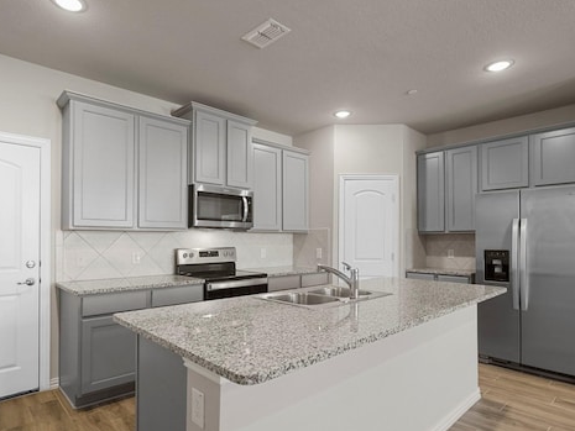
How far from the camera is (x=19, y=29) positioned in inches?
96.1

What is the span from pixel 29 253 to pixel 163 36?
6.35 ft

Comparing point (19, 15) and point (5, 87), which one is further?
point (5, 87)

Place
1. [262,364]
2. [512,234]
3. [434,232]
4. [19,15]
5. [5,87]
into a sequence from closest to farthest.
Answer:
[262,364] < [19,15] < [5,87] < [512,234] < [434,232]

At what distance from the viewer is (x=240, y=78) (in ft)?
10.7

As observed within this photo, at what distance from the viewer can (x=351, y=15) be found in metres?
2.42

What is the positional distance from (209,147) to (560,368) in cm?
377

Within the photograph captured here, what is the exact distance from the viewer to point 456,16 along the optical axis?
246cm

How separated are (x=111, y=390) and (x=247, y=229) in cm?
199

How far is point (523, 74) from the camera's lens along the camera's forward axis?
3317 millimetres

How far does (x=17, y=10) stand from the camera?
2251 millimetres

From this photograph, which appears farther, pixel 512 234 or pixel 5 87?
pixel 512 234

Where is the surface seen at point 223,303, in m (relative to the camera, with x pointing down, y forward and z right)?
(0.48, 1.99, -0.35)

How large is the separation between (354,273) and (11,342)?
2607mm

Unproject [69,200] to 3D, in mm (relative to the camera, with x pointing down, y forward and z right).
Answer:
(-112, 2808, -1682)

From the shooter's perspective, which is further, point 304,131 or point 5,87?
point 304,131

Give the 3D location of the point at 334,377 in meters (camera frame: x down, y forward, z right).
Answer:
(0.70, 1.59, 0.20)

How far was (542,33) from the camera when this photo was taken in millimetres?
2674

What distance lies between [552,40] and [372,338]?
8.70 ft

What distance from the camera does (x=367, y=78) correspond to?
11.0 ft

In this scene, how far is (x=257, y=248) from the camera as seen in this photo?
4561mm

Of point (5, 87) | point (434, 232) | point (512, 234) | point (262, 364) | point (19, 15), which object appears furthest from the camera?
point (434, 232)

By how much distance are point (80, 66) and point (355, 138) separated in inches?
120
